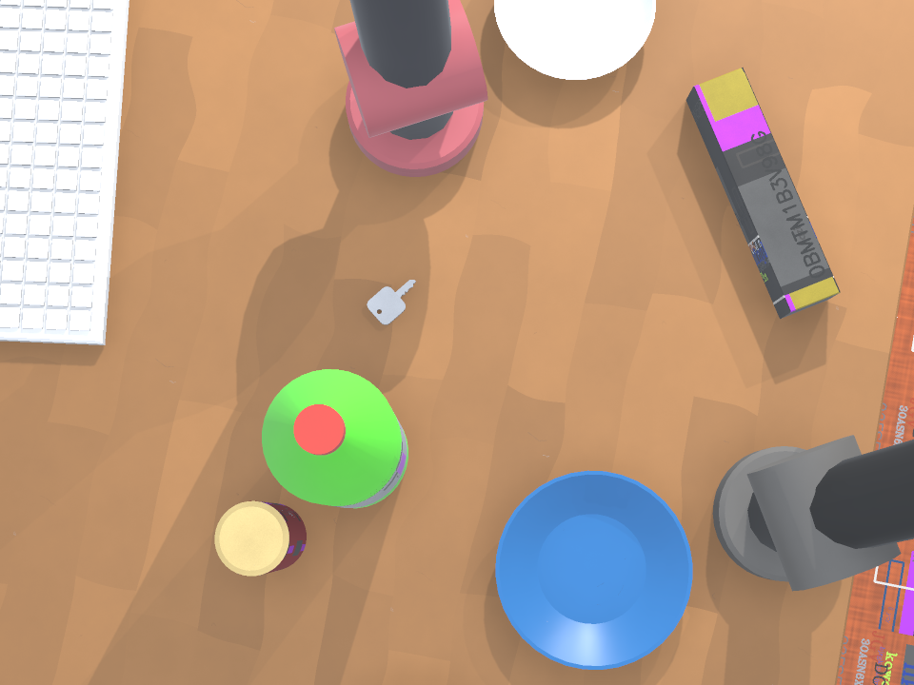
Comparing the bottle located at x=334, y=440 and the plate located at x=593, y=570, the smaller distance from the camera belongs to the bottle.
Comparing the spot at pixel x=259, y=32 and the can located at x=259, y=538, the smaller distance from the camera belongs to the can located at x=259, y=538.
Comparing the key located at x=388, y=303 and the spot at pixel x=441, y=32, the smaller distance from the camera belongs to the spot at pixel x=441, y=32.
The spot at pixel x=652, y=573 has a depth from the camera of 118.9 centimeters.
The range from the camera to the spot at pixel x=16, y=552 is 119.6 centimeters.
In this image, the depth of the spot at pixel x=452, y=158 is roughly 120.5 centimeters.
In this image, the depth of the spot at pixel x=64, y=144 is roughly 122.2 centimeters.
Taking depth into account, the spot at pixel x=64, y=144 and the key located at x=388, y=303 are 29.4 centimeters apart.
